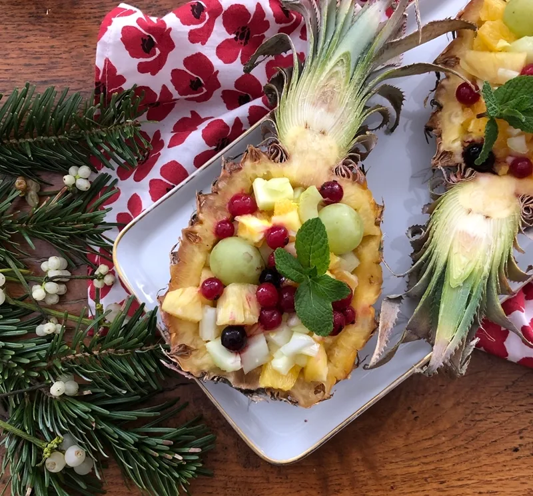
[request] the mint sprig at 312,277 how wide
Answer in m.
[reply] 0.033
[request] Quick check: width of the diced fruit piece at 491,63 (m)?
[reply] 0.018
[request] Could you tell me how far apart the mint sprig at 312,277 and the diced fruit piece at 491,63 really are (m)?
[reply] 0.171
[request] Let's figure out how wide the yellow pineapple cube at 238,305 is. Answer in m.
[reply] 0.024
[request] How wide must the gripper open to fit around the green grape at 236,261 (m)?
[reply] 0.026
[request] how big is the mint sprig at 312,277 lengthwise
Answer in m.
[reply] 0.059
